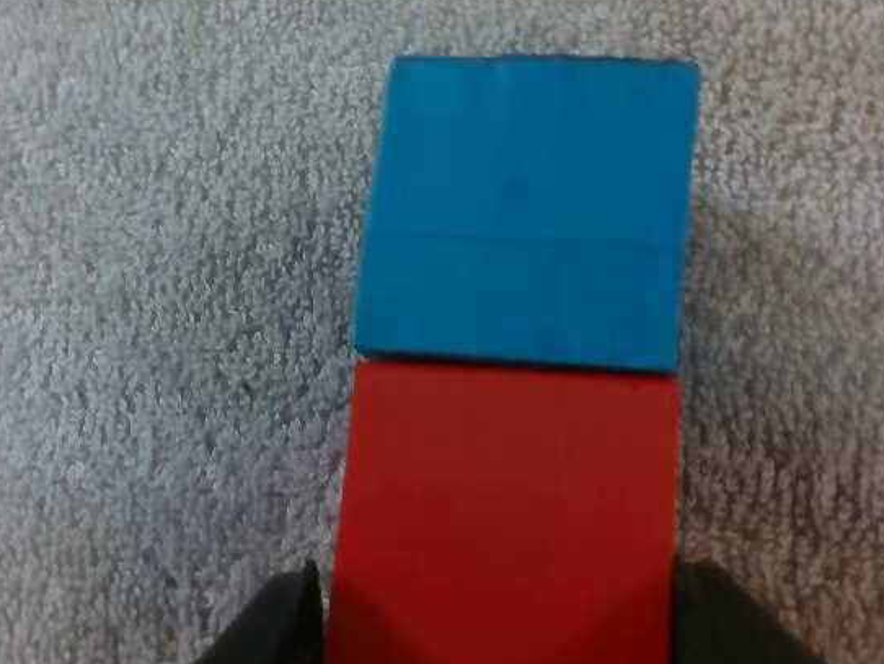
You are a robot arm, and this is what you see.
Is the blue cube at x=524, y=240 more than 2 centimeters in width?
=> yes
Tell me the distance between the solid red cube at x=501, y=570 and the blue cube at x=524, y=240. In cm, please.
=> 3.9 centimeters
